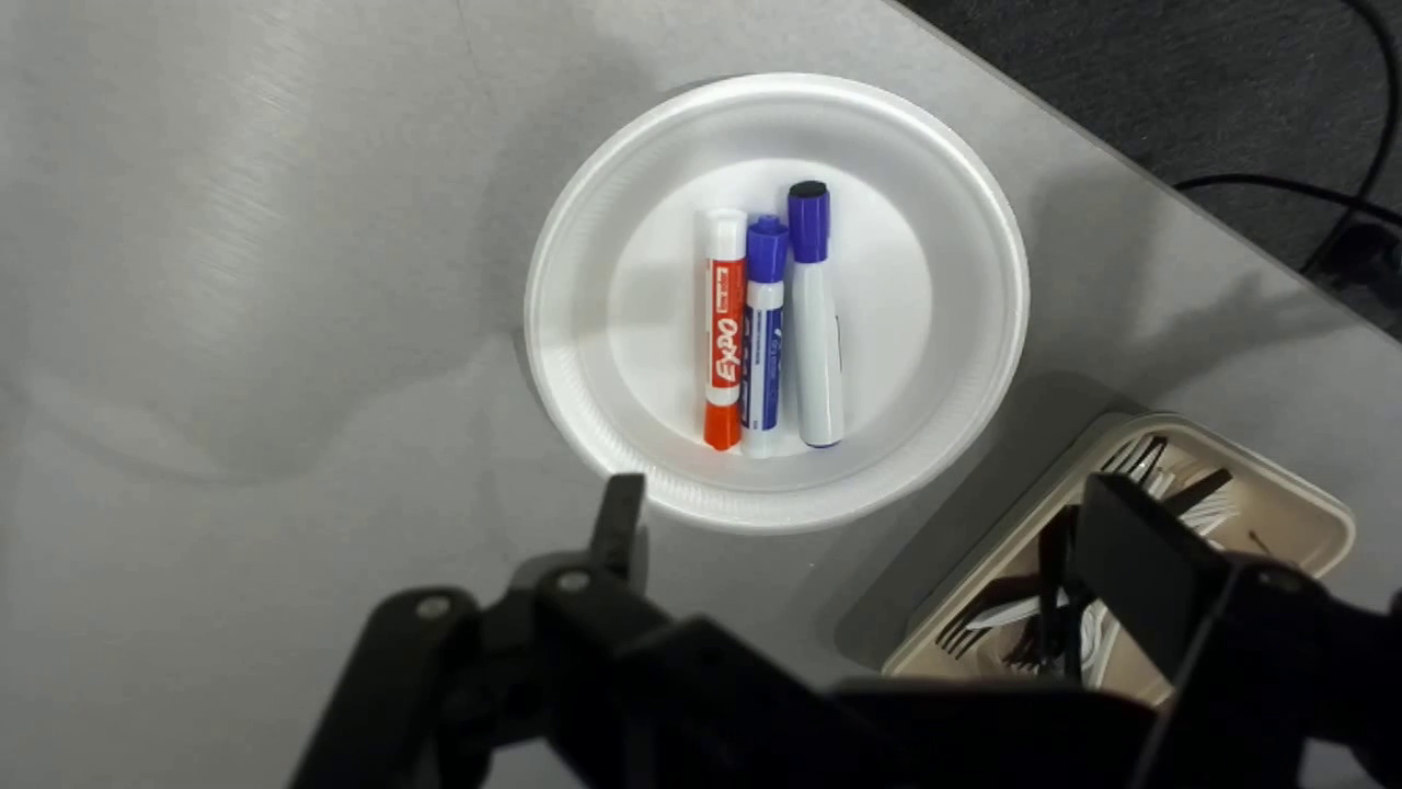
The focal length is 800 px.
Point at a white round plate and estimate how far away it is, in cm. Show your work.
Position in the image: (747, 135)
Endpoints: (526, 303), (1027, 303)
Span in the image = 1027 − 526 = 501 px
Real span ≈ 21.9 cm
Depth = focal length × real span / span in the image = 800 × 21.9 / 501 = 35.0 cm
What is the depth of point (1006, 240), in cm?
33.7
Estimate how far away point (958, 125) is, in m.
0.340
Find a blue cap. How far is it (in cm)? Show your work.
Position in the image: (811, 226)
Endpoints: (808, 181), (808, 262)
Span in the image = 262 − 181 = 81 px
Real span ≈ 3.4 cm
Depth = focal length × real span / span in the image = 800 × 3.4 / 81 = 33.6 cm
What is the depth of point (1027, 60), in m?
1.078
